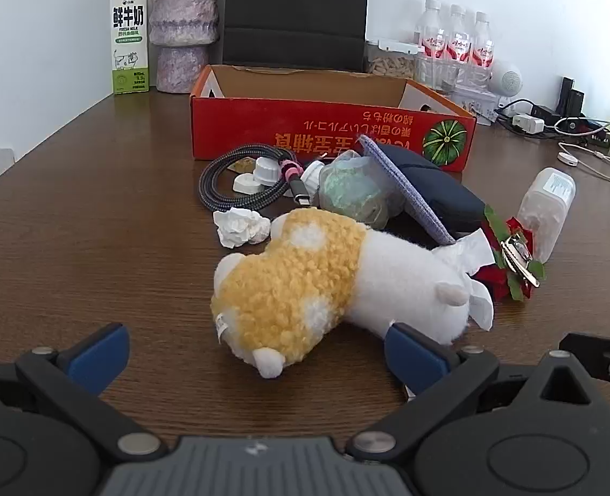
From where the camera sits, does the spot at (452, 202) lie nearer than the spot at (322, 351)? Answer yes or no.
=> No.
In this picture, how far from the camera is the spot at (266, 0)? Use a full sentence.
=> From the lens, the spot at (266, 0) is about 60.5 centimeters away.
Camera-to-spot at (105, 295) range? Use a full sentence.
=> The spot at (105, 295) lies at roughly 23.2 centimeters from the camera.
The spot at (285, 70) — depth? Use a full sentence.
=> The camera is separated from the spot at (285, 70) by 57.8 centimeters.
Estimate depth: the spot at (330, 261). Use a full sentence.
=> In this image, the depth of the spot at (330, 261) is roughly 20.2 centimeters.
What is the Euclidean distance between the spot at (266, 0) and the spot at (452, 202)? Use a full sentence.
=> The Euclidean distance from the spot at (266, 0) to the spot at (452, 202) measures 53.4 centimeters.
